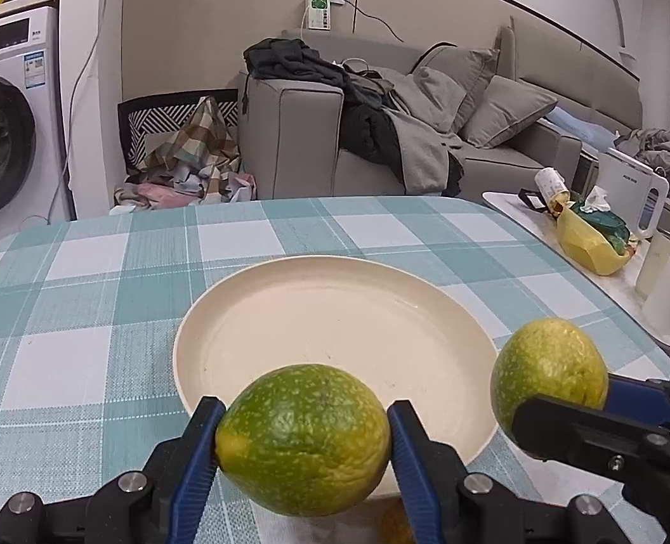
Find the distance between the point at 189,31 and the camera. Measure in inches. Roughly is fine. 58 inches or so.
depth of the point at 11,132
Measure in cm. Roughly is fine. About 94 centimeters from the camera.
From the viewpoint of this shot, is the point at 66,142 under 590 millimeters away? No
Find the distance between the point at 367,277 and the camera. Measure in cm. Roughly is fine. It's roughly 35 centimeters from the lens.
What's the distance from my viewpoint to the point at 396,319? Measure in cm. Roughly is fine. It's about 32 centimeters away.
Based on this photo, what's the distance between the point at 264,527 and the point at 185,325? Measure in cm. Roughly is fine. Around 14 centimeters, point to point.
